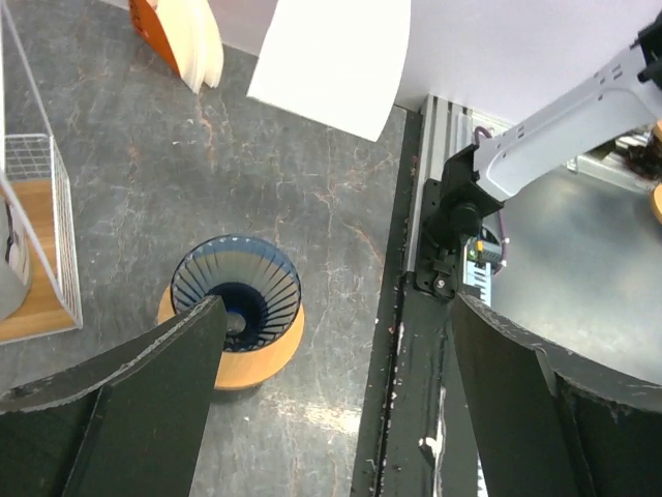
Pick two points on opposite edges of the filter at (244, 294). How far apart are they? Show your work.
Actual size ≈ 9.6 cm
Endpoints: (190, 251), (288, 329)
Size in the image = sqrt((288 - 190)^2 + (329 - 251)^2) = 125 px
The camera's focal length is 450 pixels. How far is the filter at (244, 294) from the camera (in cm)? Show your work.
Distance from the camera = focal length * actual size / size in the image = 450 * 9.6 / 125 = 34.6 cm
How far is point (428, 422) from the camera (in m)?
0.524
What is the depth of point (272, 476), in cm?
45.3
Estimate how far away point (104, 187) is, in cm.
55.7
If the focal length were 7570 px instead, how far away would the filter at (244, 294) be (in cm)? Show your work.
Distance from the camera = focal length * actual size / size in the image = 7570 * 9.6 / 125 = 581.4 cm
